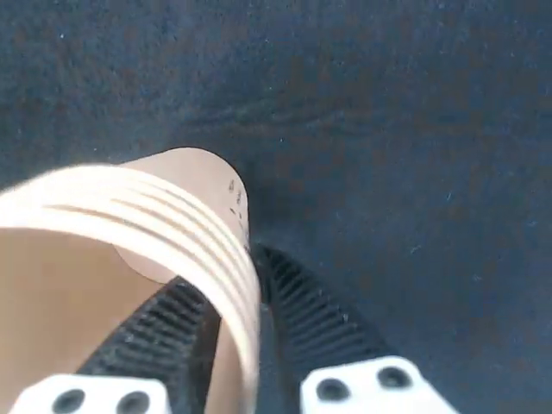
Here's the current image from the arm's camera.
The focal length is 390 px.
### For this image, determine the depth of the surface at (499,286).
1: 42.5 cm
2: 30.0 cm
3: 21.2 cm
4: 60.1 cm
3

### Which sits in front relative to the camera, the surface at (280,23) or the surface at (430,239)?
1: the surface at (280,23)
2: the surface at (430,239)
1

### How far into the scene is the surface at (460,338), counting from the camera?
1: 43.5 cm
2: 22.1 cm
2

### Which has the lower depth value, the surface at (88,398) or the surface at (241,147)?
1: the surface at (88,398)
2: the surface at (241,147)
1

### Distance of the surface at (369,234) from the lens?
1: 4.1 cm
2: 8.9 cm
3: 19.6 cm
3

